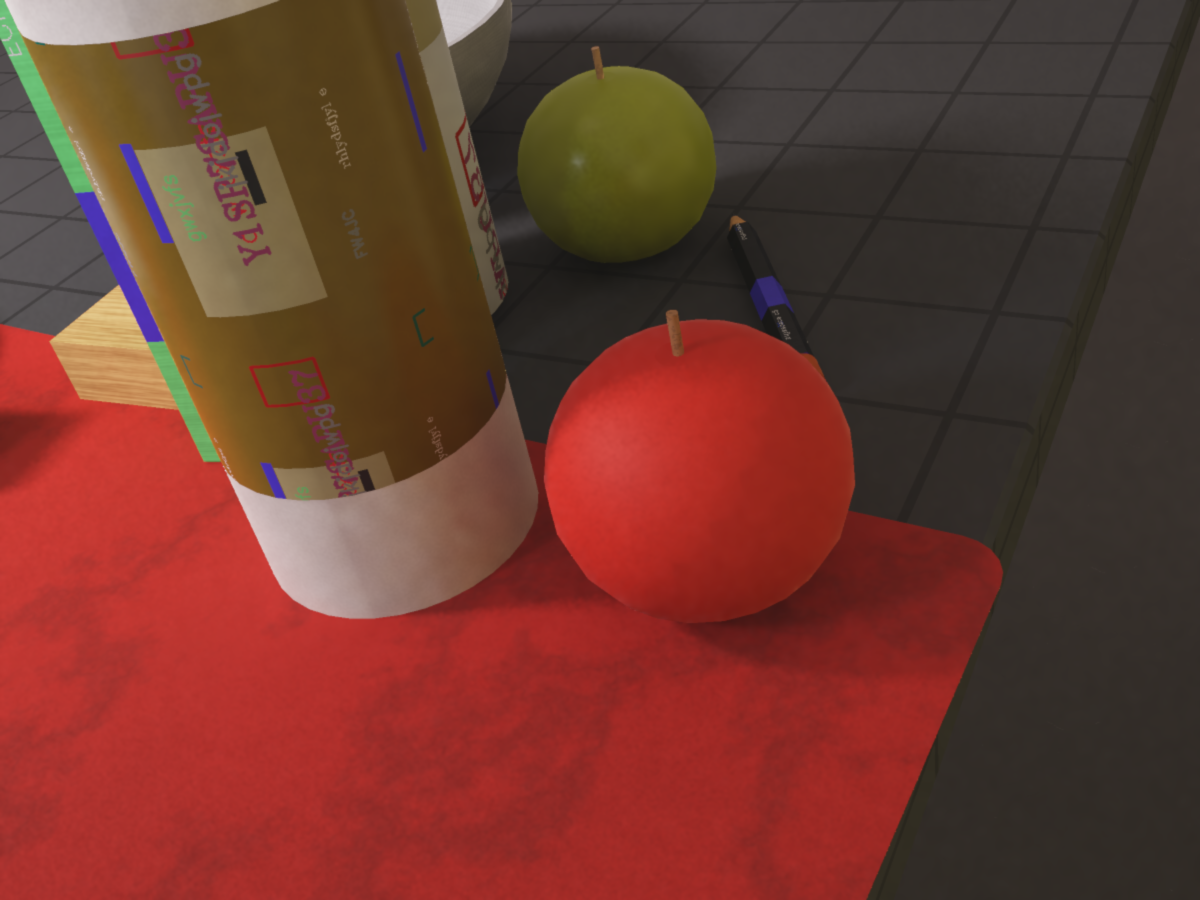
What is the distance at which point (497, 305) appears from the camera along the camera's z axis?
0.411 m

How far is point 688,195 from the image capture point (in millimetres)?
402

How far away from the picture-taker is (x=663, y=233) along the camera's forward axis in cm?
40.7

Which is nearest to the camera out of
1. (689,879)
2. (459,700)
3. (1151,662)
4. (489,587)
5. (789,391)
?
(689,879)

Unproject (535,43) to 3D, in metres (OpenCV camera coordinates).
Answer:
(-0.033, -0.211, 0.633)

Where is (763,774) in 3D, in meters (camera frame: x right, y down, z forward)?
(0.034, 0.067, 0.252)

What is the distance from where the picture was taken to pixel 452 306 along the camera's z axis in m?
0.279

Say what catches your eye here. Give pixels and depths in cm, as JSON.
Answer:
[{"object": "pencil", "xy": [766, 289], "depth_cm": 38.3}]

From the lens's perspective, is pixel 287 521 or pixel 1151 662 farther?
pixel 1151 662

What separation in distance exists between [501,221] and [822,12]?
0.225 m

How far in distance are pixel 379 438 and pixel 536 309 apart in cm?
15.0

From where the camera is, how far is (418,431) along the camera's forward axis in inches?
11.11

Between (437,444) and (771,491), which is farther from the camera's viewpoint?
(437,444)

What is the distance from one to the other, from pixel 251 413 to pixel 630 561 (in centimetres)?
9.2

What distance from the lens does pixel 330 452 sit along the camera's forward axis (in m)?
0.277

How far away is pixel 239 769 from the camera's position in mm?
278

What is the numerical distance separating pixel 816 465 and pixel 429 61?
7.24 inches

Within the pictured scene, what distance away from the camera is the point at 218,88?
22.6 centimetres
